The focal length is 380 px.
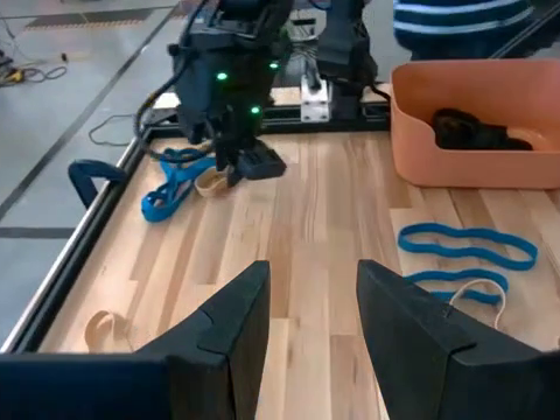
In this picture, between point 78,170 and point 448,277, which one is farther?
point 78,170

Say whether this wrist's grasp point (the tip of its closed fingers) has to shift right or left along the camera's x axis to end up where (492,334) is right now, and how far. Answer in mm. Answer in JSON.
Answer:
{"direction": "right", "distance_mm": 25}

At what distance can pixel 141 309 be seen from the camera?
17.33 inches

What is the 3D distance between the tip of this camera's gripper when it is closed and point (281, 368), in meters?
0.30

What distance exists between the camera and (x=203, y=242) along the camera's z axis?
1.680 ft

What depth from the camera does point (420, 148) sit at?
49.6 cm

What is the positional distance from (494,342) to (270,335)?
14.27 inches

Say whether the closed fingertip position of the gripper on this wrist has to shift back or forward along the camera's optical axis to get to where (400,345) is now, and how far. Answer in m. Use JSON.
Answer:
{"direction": "back", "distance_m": 0.033}

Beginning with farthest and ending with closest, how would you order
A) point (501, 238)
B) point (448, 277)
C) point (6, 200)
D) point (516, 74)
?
1. point (6, 200)
2. point (516, 74)
3. point (501, 238)
4. point (448, 277)

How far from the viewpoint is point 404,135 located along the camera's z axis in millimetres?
503

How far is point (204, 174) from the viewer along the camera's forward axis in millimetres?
601

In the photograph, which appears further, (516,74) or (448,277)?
(516,74)

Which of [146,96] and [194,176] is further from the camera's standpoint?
[146,96]

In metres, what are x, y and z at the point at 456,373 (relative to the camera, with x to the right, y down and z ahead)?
(0.027, 0.025, 0.057)

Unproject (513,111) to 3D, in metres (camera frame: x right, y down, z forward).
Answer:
(0.377, -0.159, 0.602)

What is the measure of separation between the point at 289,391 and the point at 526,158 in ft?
1.33

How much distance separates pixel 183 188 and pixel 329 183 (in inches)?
8.88

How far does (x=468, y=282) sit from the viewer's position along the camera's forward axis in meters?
0.43

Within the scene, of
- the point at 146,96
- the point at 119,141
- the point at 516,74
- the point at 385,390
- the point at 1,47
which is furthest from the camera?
the point at 1,47

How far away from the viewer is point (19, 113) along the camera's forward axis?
9.685 ft

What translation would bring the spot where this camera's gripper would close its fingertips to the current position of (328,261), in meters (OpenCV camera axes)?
(0.049, 0.044, 0.360)

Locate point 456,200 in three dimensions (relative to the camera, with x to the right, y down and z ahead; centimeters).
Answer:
(24.8, -1.4, 52.7)

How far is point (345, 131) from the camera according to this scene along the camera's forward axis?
0.68m

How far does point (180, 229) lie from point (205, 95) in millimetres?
213

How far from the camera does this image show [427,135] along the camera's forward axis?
47.5cm

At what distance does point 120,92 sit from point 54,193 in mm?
1276

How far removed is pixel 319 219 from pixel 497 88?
0.36 meters
